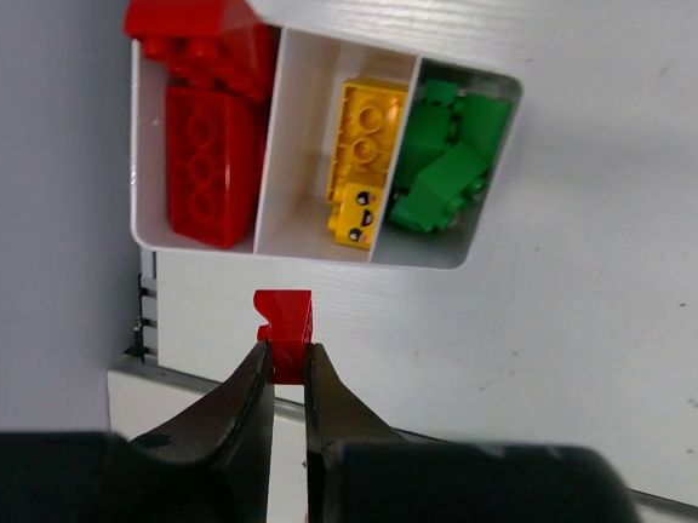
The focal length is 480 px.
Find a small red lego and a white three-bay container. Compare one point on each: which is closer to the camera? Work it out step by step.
Small red lego: at (286, 322), depth: about 14.8 cm
White three-bay container: at (267, 182), depth: about 20.1 cm
Compare the depths: 14.8 < 20.1
Closer to the camera: small red lego
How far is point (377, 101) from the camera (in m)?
0.240
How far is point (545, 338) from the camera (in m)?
0.318
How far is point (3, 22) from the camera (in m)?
0.243
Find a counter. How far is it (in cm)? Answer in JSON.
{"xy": [578, 304], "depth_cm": 30.3}
